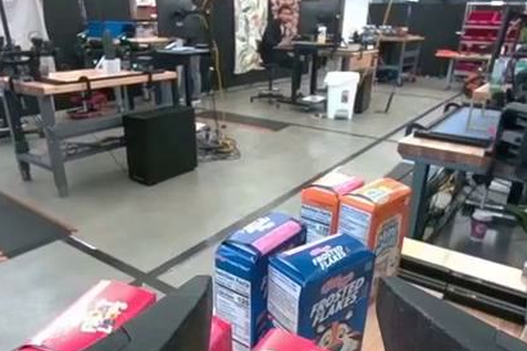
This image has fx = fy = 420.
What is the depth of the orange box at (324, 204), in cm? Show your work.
Physical size ≈ 4.1 cm
Edge pixels: (303, 192), (337, 212)
Size in pixels = √((337 − 303)² + (212 − 192)²) = 39 px
Depth = focal length × physical size ÷ size in pixels = 420 × 4.1 ÷ 39 = 44.2 cm
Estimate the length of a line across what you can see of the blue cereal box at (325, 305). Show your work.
Physical size ≈ 8.0 cm
Edge pixels: (268, 297), (366, 312)
Size in pixels = √((366 − 268)² + (312 − 297)²) = 99 px
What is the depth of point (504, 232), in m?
2.412
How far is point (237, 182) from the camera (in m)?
3.648
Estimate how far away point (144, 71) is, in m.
3.699
